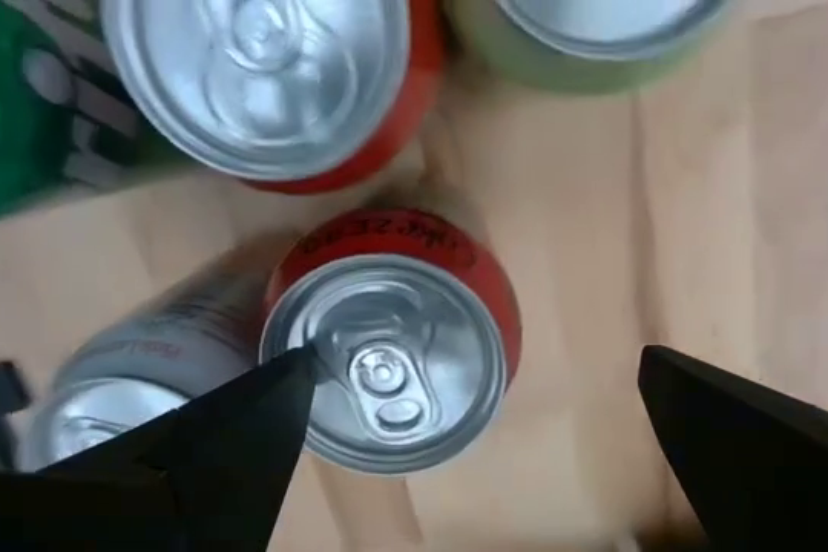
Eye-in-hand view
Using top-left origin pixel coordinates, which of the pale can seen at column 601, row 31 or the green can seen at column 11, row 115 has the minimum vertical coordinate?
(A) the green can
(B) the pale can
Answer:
(B) the pale can
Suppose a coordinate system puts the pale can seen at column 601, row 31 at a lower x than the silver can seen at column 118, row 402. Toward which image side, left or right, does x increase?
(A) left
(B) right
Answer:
(A) left
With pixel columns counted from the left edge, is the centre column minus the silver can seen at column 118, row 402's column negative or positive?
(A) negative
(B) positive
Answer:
(B) positive
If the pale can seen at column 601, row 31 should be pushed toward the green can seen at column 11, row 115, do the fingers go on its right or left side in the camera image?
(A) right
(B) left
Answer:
(A) right
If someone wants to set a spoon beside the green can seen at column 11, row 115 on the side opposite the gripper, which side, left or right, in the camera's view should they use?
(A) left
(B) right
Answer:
(A) left
